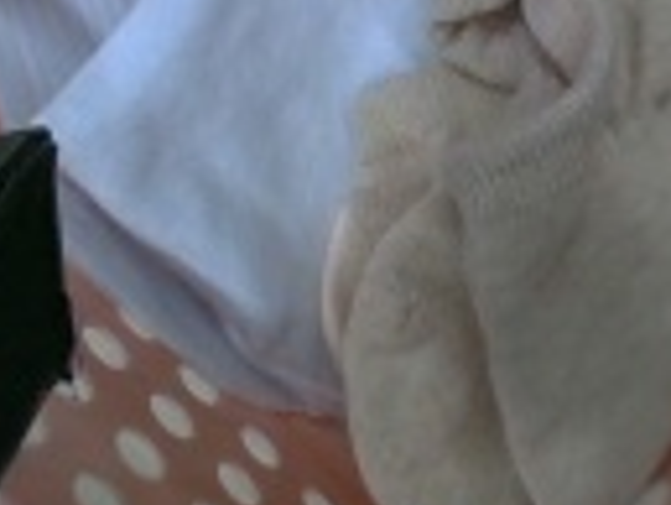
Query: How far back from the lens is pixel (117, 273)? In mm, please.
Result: 193 mm
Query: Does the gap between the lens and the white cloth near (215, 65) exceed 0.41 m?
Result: no
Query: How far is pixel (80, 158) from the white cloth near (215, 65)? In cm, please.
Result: 2.6 cm
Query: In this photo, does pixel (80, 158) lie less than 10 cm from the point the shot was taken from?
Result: no
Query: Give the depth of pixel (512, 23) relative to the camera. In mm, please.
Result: 193 mm
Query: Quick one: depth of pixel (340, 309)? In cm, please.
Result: 20.3 cm
